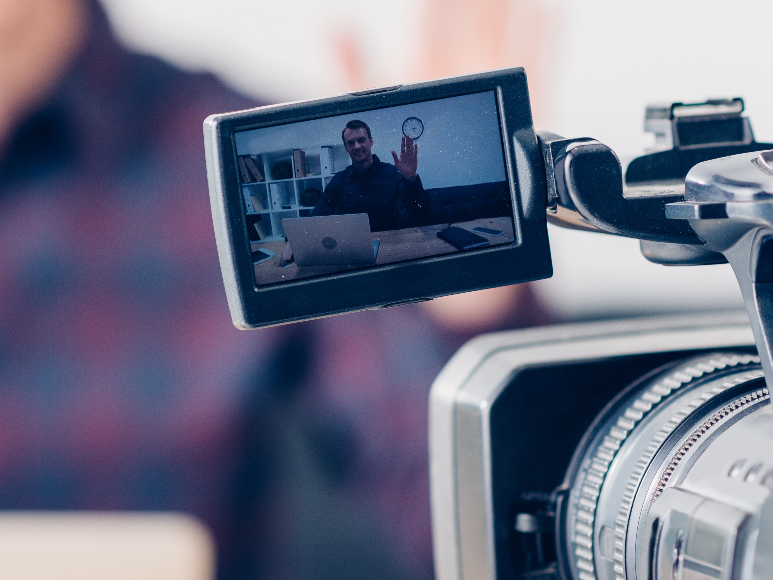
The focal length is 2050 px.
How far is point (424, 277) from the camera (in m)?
0.523
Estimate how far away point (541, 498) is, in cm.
60.8
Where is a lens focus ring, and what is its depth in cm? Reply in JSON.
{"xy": [618, 498], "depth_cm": 58.0}
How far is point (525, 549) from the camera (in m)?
0.607
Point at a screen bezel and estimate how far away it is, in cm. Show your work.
Position in the image: (384, 275)
Edge pixels: (219, 239), (542, 180)
Size in the image = √((542 - 219)² + (239 - 180)²) = 328 px
Physical size ≈ 8.4 cm
Distance from the camera = focal length × physical size / size in the image = 2050 × 8.4 / 328 = 52.5 cm
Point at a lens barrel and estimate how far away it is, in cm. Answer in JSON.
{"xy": [636, 534], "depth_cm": 57.3}
